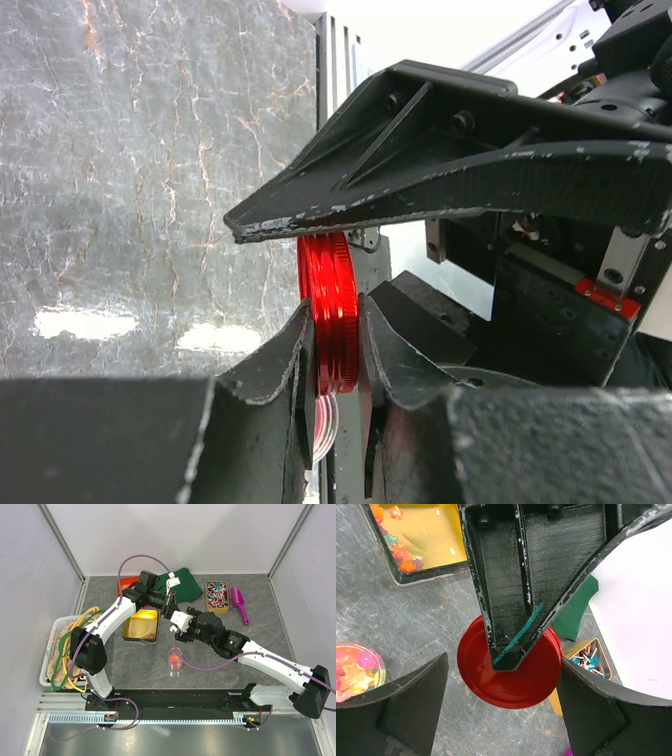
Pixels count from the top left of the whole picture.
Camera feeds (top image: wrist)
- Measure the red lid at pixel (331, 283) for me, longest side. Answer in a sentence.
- I'd say 5.0 cm.
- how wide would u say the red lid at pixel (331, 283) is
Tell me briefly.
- About 1.3 cm across.
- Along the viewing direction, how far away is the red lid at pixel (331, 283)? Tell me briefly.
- Roughly 11.9 cm from the viewpoint.
